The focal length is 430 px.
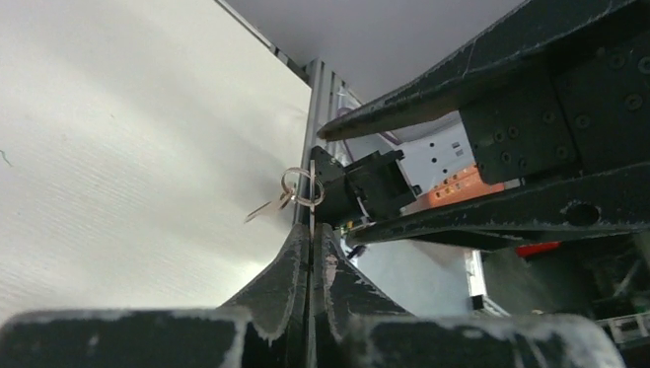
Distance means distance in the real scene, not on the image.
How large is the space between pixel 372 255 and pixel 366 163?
211 millimetres

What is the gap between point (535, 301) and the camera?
384.8 cm

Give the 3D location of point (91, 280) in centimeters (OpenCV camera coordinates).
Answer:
(-19.1, 7.9, 34.5)

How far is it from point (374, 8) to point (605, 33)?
60.6cm

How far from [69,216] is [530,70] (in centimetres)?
35.3

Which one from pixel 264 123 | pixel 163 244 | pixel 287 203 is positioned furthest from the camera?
pixel 264 123

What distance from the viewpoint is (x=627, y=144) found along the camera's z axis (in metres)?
0.146

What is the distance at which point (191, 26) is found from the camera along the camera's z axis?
21.75 inches

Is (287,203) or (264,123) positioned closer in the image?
(287,203)

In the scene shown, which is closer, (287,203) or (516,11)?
(516,11)

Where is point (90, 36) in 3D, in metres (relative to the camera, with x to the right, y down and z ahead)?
(-0.242, -0.152, 0.428)

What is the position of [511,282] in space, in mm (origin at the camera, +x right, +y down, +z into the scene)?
(1548, 819, 3573)

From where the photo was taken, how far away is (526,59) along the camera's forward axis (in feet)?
0.478

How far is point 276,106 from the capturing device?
63.0 cm

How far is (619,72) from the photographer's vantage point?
0.143 m

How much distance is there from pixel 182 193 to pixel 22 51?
0.630 feet

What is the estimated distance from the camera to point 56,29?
1.322ft

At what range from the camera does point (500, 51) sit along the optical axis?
147 mm

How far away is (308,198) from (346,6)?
33.9cm

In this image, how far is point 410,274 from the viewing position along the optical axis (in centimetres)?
74.5

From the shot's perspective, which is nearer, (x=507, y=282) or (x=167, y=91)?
(x=167, y=91)

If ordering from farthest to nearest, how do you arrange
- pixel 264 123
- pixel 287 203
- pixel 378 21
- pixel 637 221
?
pixel 378 21, pixel 264 123, pixel 287 203, pixel 637 221

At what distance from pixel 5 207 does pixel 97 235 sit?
0.230 feet
